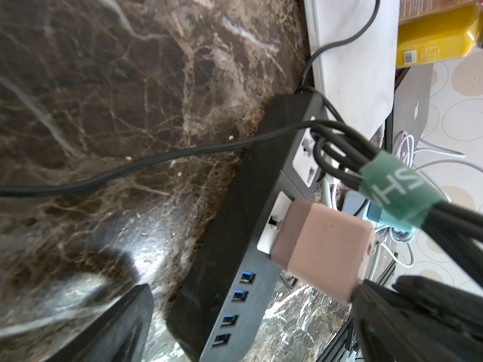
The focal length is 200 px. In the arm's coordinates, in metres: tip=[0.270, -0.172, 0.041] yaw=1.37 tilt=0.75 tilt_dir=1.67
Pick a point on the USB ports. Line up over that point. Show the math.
USB ports: pixel (239, 294)
Spot straight below the gripper: (226, 274)
Gap right in the picture ≈ 0.007 m
Gap up in the picture ≈ -0.016 m
Picture right, in the arm's axes = (cos(yaw), sin(yaw)) = (cos(1.37), sin(1.37)) = (0.199, 0.980)
Picture up, in the arm's axes = (-sin(yaw), cos(yaw)) = (-0.980, 0.199)
Move = gap right × picture right + gap up × picture up = 0.007 × (0.199, 0.980) + (-0.016) × (-0.980, 0.199) = (0.017, 0.004) m
New position = tip + move = (0.270, -0.172) + (0.017, 0.004) = (0.287, -0.168) m
Length of the move = √(0.017² + 0.004²) = 0.017 m
Lined up before the move (within 0.02 m)? 0.017 < 0.02, so yes
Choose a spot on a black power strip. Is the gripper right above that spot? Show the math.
Black power strip: pixel (244, 203)
Spot straight below the gripper: (226, 274)
Gap right in the picture ≈ 0.021 m
Gap up in the picture ≈ 0.030 m
Picture right, in the arm's axes = (cos(yaw), sin(yaw)) = (cos(1.37), sin(1.37)) = (0.199, 0.980)
Picture up, in the arm's axes = (-sin(yaw), cos(yaw)) = (-0.980, 0.199)
Move = gap right × picture right + gap up × picture up = 0.021 × (0.199, 0.980) + 0.030 × (-0.980, 0.199) = (-0.025, 0.027) m
New position = tip + move = (0.270, -0.172) + (-0.025, 0.027) = (0.245, -0.145) m
Length of the move = √((-0.025)² + 0.027²) = 0.037 m
Lined up (within 0.02 m)? 0.037 ≥ 0.02, so no
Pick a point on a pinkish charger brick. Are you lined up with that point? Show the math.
Pinkish charger brick: pixel (323, 247)
Spot straight below the gripper: (226, 274)
Gap right in the picture ≈ 0.041 m
Gap up in the picture ≈ 0.012 m
Picture right, in the arm's axes = (cos(yaw), sin(yaw)) = (cos(1.37), sin(1.37)) = (0.199, 0.980)
Picture up, in the arm's axes = (-sin(yaw), cos(yaw)) = (-0.980, 0.199)
Move = gap right × picture right + gap up × picture up = 0.041 × (0.199, 0.980) + 0.012 × (-0.980, 0.199) = (-0.004, 0.043) m
New position = tip + move = (0.270, -0.172) + (-0.004, 0.043) = (0.266, -0.129) m
Length of the move = √((-0.004)² + 0.043²) = 0.043 m
Lined up (within 0.02 m)? 0.043 ≥ 0.02, so no
